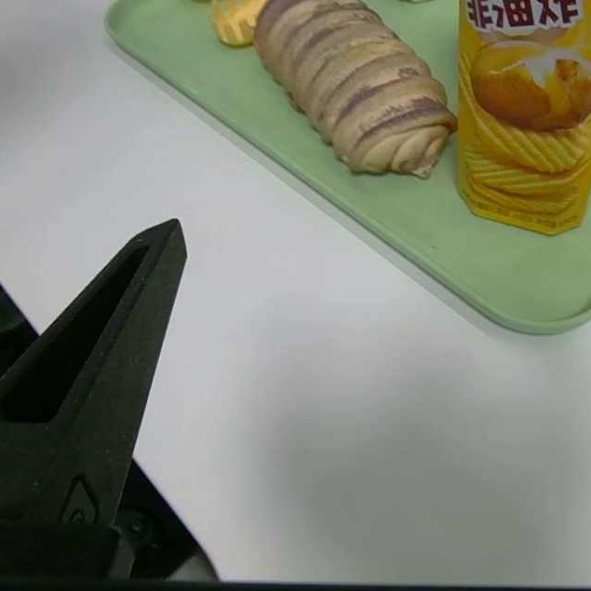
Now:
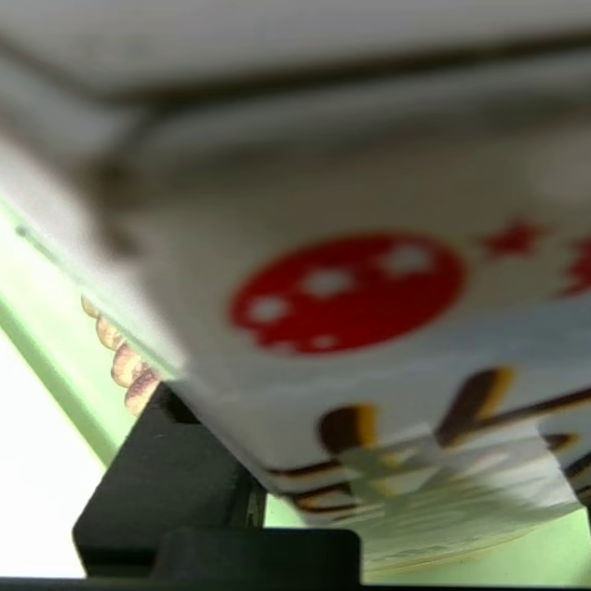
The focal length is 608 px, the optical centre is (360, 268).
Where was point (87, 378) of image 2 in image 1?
[278, 143]
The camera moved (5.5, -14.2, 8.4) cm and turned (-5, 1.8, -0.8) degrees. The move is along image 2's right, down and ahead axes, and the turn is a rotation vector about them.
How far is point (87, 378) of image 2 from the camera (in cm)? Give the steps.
In image 1: (278, 143)
Lens distortion: small
Without the rotation = (278, 143) rotated by (5, -1.8, 0.8) degrees = (259, 84)
Shift in y = 84 - 378 = -294 px
Pixels from centre = 84 - 268 = -184 px
Depth = (focal length * move down - pixels from centre * move ahead) / shift = (608 * (-14.2) - (-184) * 8.4) / (-294) = (-8633.6 - (-1545.6)) / (-294) = -7088 / (-294) = 24.1 cm
